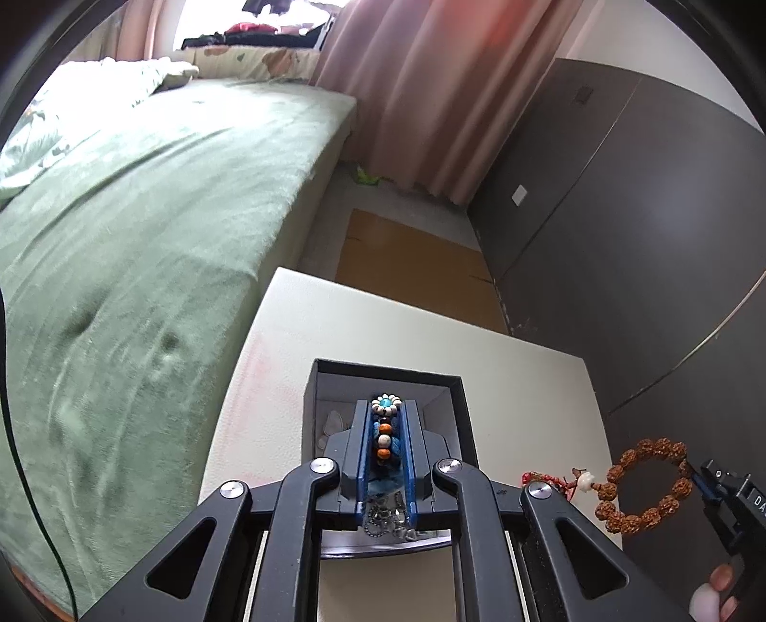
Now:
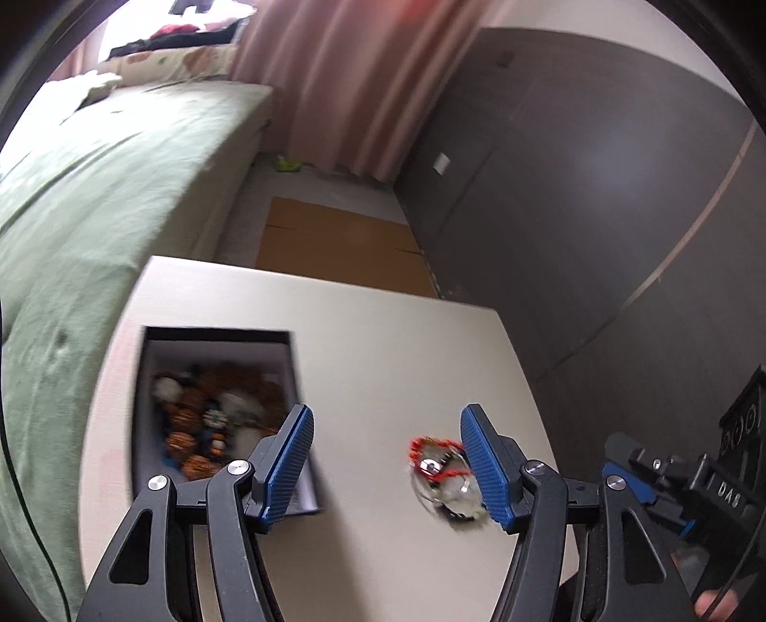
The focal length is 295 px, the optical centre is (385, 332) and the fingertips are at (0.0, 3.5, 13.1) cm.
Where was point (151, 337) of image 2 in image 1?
[320, 369]
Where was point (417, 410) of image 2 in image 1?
[508, 448]
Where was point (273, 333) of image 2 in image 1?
[445, 377]
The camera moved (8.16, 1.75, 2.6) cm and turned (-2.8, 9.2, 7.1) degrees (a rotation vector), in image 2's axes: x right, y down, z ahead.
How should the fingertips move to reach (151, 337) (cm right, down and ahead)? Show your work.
Match in image 1: (320, 369)
Lens distortion: too large to triangulate
Depth ≈ 14.3 cm
Right of the camera ≈ -14.8 cm
Down from the camera ≈ 0.3 cm
From the fingertips = (right, down, depth) - fingertips = (-14.8, 0.3, 14.3) - (0.0, 3.5, 13.1) = (-14.8, -3.2, 1.2) cm
Between the fingers? no
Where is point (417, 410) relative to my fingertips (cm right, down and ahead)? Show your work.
Match in image 1: (508, 448)
Lens distortion: too large to triangulate
Depth ≈ 25.5 cm
Right of the camera ≈ 2.8 cm
Down from the camera ≈ 6.9 cm
From the fingertips = (right, down, depth) - fingertips = (2.8, 6.9, 25.5) - (0.0, 3.5, 13.1) = (2.8, 3.4, 12.4) cm
Between the fingers? no
